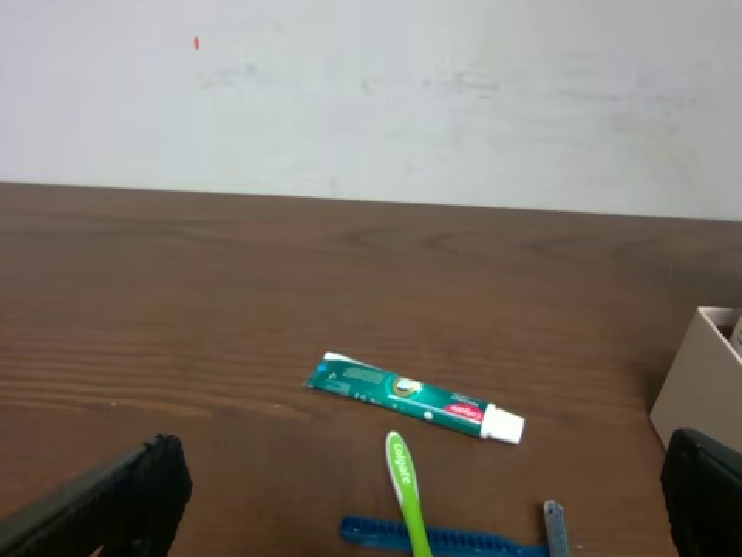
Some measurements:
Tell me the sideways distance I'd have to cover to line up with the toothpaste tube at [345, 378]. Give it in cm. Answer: left 4.5
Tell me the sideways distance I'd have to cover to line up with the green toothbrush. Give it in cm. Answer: left 0.8
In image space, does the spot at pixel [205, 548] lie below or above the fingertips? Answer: below
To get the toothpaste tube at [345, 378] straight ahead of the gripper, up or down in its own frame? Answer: down
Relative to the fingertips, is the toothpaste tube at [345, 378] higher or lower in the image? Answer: higher
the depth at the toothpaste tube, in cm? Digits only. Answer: 33.4
